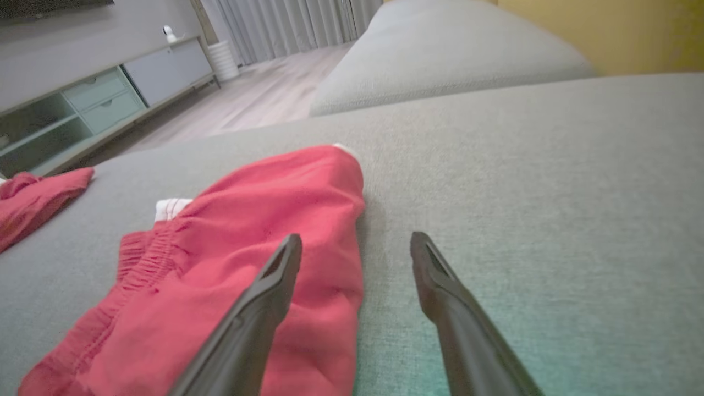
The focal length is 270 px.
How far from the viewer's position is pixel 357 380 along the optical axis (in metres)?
0.118

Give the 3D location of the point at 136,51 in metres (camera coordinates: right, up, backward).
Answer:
(-1.865, 1.452, -2.248)

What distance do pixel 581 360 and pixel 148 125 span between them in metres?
2.964

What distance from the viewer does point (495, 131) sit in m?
0.230

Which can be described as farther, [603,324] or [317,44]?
[317,44]

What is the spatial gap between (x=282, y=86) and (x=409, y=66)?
1.967m

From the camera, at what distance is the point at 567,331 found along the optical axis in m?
0.111

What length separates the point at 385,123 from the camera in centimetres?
28.9

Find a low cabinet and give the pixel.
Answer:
(99, 99)

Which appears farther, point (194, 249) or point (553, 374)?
point (194, 249)

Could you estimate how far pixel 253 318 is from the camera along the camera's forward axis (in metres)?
0.072

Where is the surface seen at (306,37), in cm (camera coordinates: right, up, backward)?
(-56.2, 223.9, -327.6)

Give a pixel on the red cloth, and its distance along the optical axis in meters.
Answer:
(248, 258), 0.128 meters

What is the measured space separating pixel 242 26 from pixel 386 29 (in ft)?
10.945

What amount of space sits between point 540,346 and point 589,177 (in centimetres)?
12.1

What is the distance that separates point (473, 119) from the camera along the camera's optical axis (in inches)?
10.10

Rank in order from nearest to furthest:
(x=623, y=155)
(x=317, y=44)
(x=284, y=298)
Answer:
(x=284, y=298)
(x=623, y=155)
(x=317, y=44)

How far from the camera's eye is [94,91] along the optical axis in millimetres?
1648

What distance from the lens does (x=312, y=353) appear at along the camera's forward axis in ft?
0.358
